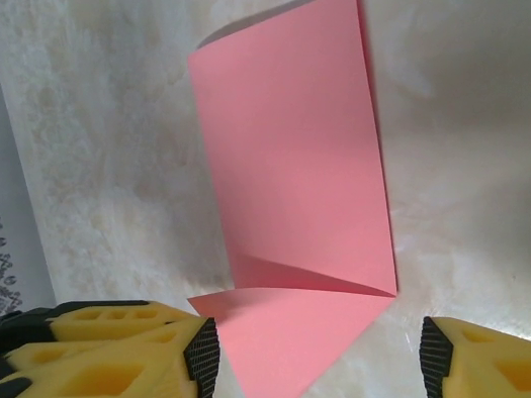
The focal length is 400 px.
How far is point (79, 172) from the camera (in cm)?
36.7
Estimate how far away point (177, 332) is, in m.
0.081
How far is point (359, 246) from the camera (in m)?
0.144
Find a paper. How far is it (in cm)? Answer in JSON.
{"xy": [282, 85], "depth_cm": 15.4}
